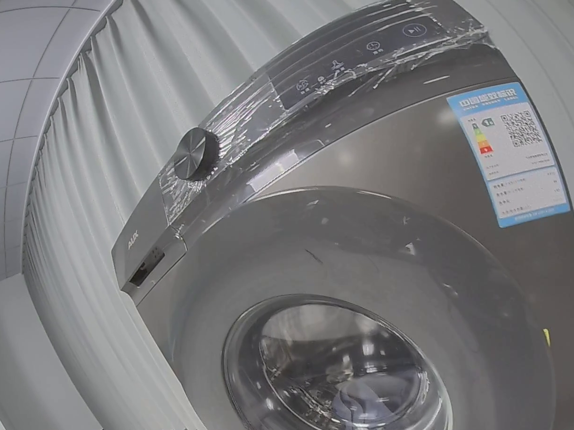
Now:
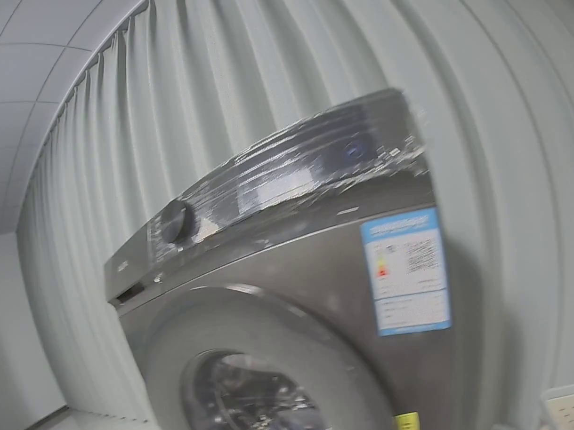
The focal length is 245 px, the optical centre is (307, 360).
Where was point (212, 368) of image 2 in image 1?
[258, 337]
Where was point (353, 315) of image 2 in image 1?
[460, 207]
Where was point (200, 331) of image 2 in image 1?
[243, 283]
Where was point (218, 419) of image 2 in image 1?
[271, 405]
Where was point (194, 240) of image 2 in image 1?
[222, 167]
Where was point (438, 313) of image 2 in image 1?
[556, 193]
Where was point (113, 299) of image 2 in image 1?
[127, 285]
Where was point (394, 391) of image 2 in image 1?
[526, 299]
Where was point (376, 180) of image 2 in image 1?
[451, 55]
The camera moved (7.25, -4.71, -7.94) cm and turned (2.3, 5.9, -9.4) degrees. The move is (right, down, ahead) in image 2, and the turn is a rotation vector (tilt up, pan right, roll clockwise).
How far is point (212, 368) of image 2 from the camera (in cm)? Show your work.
In image 1: (258, 337)
Lens distortion: small
Corrected for the turn = (258, 337) rotated by (-2.3, -5.9, 9.4) degrees = (235, 336)
Disparity in y = 336 − 368 = -32 px
Pixels from centre = 336 − 360 = -24 px
Depth = (focal length × move down − pixels from centre × move ahead) ÷ disparity = (245 × (-4.71) − (-24) × (-7.94)) ÷ (-32) = (-1153.95 − 190.56) ÷ (-32) = -1344.51 ÷ (-32) = 42.0 cm
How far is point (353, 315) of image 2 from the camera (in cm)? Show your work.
In image 1: (460, 207)
Lens distortion: too large to triangulate
Estimated depth ≈ 24.7 cm
